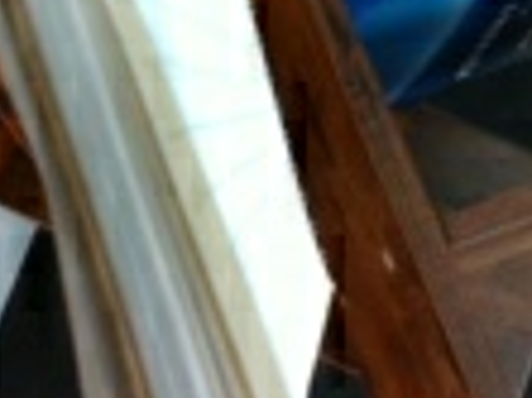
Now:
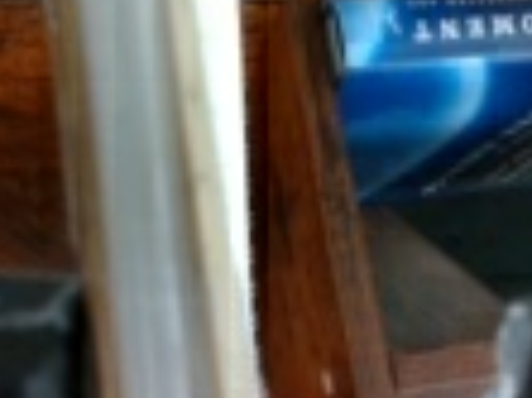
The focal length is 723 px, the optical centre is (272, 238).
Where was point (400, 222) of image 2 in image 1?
[439, 113]
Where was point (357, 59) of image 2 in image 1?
out of view
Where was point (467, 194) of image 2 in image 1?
[502, 69]
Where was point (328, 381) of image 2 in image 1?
[388, 257]
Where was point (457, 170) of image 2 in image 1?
[484, 44]
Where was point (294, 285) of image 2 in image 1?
[340, 181]
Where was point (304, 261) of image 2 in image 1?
[342, 153]
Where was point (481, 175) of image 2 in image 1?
[511, 44]
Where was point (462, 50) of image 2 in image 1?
out of view
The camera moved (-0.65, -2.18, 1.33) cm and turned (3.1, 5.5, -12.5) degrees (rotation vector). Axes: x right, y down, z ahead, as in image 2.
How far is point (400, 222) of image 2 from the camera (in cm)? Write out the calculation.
Match in image 1: (439, 113)
Lens distortion: small
Without the rotation = (439, 113) rotated by (-3.1, -5.5, 12.5) degrees = (385, 185)
Parallax in y = 185 - 222 = -37 px
Pixels from centre = 185 - 238 = -53 px
Depth = (focal length * move down - pixels from centre * move ahead) / parallax = (723 * (-2.18) - (-53) * 1.33) / (-37) = (-1576.14 - (-70.49)) / (-37) = -1505.65 / (-37) = 40.7 cm
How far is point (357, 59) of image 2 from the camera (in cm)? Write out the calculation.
Match in image 1: out of view, so can't triangulate
Depth by eye: about 24.2 cm
